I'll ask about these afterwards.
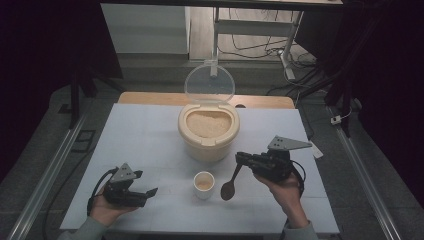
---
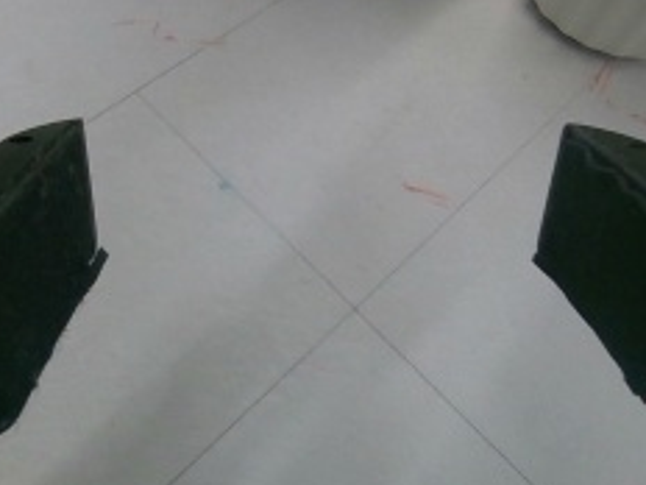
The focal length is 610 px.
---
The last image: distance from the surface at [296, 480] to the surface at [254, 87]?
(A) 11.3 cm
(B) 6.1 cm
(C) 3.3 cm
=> A
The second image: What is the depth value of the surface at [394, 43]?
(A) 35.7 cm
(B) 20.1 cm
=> B
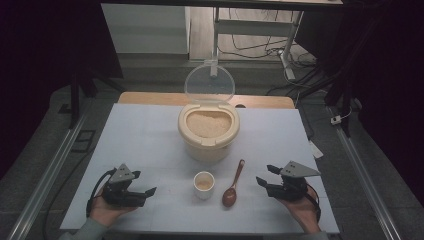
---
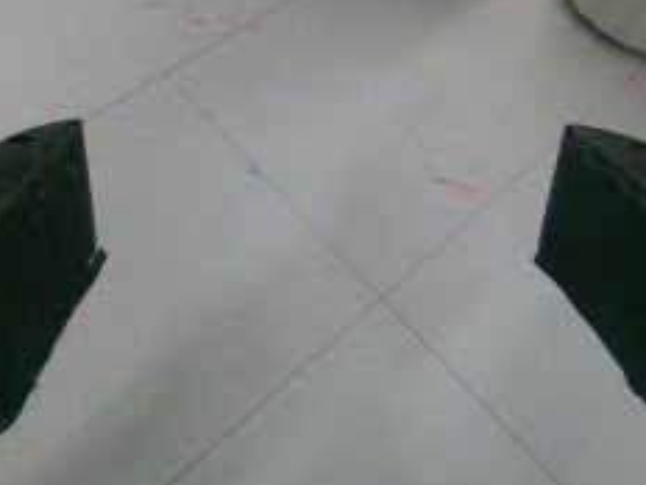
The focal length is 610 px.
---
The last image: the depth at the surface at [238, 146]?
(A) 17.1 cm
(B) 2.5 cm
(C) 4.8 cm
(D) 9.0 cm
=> A
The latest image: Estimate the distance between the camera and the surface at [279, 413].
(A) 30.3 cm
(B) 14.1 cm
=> B
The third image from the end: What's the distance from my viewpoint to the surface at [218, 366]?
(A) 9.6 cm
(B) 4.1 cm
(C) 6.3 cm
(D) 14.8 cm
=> D
